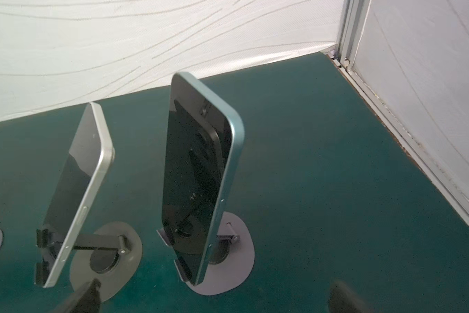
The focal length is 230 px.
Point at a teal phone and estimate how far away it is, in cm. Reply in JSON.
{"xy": [205, 125], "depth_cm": 15.0}
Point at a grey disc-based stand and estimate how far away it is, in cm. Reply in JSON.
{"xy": [226, 274], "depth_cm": 24.8}
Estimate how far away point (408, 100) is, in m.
0.354
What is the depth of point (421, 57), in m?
0.329
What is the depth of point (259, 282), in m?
0.238
